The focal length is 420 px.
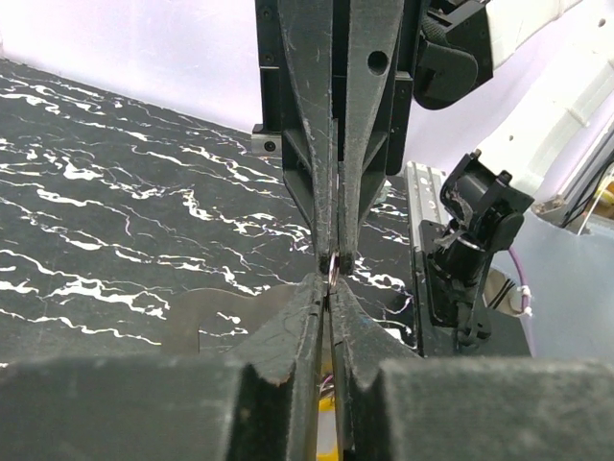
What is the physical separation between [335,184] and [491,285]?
443 millimetres

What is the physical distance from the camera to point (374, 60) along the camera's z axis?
0.161 m

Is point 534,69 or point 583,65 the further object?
point 534,69

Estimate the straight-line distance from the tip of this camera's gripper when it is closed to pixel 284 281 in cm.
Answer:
29.3

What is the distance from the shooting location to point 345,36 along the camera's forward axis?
6.41 inches

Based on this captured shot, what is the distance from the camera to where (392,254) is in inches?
20.59

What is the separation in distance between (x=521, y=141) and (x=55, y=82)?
0.683 metres

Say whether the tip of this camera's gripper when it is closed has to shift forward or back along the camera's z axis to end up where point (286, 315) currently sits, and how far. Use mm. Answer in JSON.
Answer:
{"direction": "back", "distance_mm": 45}

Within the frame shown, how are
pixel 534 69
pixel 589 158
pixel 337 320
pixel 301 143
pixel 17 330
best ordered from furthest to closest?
pixel 589 158 → pixel 534 69 → pixel 17 330 → pixel 301 143 → pixel 337 320

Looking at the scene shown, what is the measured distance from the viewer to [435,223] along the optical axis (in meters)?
0.593

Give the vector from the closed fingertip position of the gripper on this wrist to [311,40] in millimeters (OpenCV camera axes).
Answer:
(-5, -91, 9)

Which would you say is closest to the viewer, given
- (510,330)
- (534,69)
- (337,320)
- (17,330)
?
(337,320)

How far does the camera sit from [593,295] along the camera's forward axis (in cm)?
56.4

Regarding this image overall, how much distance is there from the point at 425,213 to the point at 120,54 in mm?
564

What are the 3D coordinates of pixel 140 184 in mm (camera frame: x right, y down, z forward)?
(-200, -55, 514)

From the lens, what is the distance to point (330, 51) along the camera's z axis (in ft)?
0.519

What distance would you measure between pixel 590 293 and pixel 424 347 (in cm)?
32.7

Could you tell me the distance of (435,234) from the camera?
0.568 m

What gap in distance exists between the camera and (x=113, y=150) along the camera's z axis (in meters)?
0.560

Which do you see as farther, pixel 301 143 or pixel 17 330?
pixel 17 330

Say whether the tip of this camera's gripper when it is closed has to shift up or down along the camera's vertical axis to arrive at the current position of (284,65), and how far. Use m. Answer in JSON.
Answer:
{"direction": "up", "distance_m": 0.089}

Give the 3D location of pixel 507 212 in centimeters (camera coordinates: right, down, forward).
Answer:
(20.7, -1.8, 41.6)

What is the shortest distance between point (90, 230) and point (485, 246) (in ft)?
1.363

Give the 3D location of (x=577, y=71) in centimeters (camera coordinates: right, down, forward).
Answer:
(25.2, -14.8, 36.9)

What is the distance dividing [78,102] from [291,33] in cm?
60.2

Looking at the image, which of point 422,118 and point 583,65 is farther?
point 422,118

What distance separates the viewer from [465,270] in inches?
18.74
